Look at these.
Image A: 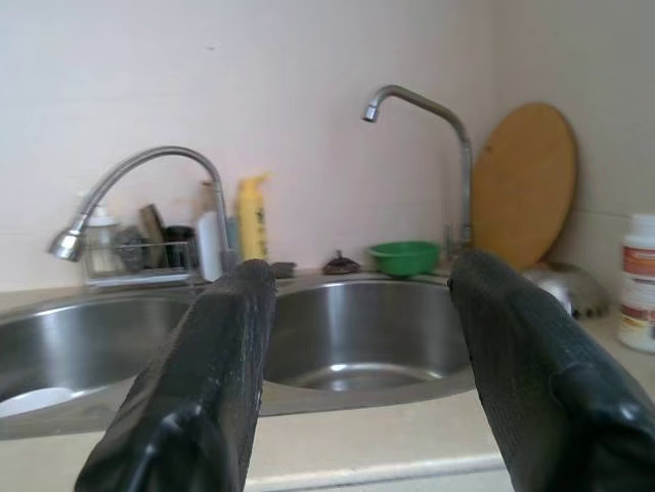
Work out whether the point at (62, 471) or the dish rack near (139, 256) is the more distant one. The dish rack near (139, 256)
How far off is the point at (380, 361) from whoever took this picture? 693mm
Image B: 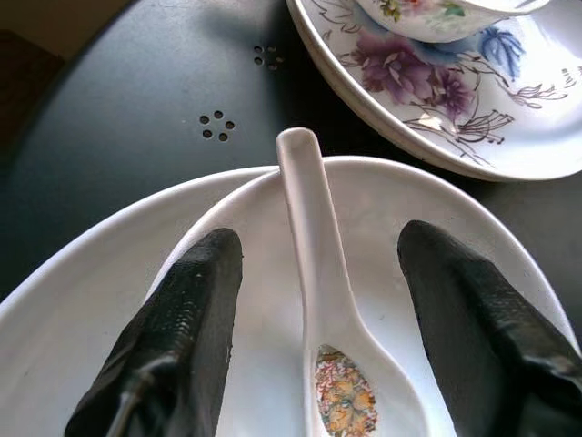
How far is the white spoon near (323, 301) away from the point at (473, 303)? 69mm
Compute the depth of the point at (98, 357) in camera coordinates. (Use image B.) 114mm
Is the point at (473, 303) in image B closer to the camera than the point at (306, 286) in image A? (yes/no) Yes
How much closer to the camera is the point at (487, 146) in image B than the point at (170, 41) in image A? 605mm
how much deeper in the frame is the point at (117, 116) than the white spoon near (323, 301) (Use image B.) 26mm
